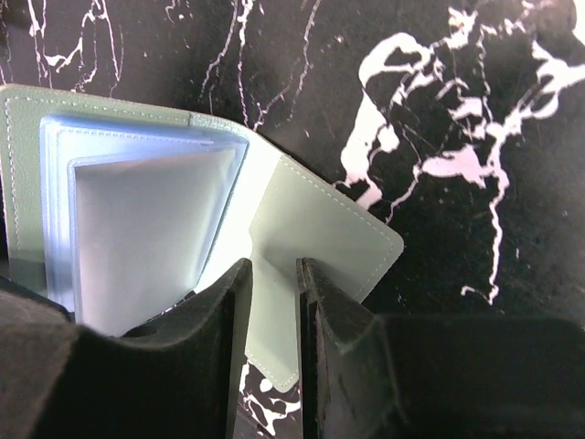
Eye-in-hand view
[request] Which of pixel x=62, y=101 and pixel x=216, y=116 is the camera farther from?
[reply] pixel x=216, y=116
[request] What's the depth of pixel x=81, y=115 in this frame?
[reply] 4.4 inches
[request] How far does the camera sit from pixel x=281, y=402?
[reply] 7.8 inches
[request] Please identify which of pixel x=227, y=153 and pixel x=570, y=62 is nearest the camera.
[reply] pixel x=570, y=62
